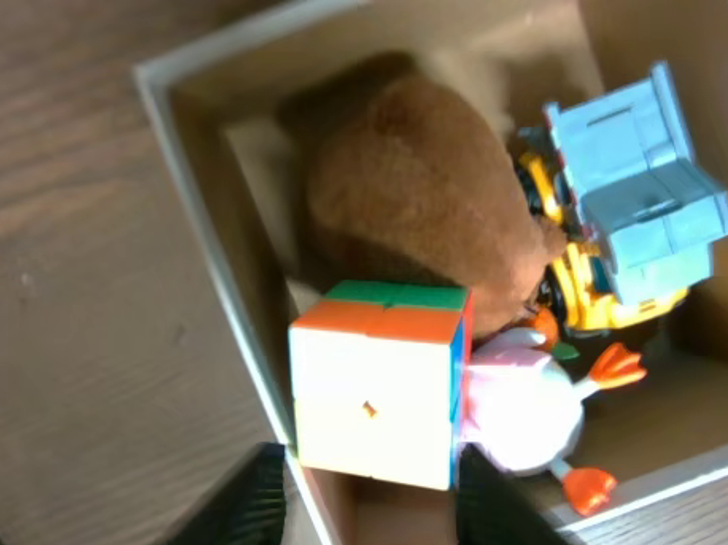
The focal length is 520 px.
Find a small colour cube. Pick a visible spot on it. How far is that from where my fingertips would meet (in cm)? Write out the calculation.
Where the fingertips would meet: pixel (357, 469), depth: about 9.5 cm
Small colour cube: pixel (380, 340), depth: about 14.6 cm
Forward = object depth - fingertip depth = 14.6 - 9.5 = 5.1 cm
Right of the fingertips: about 0.6 cm
Down from the fingertips: about -1.8 cm
Total distance = sqrt(forward^2 + right^2 + down^2) = sqrt(5.1^2 + 0.6^2 + (-1.8)^2) = 5.4 cm
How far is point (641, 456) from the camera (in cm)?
18.6
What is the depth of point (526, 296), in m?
0.20
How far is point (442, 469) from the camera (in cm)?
15.2
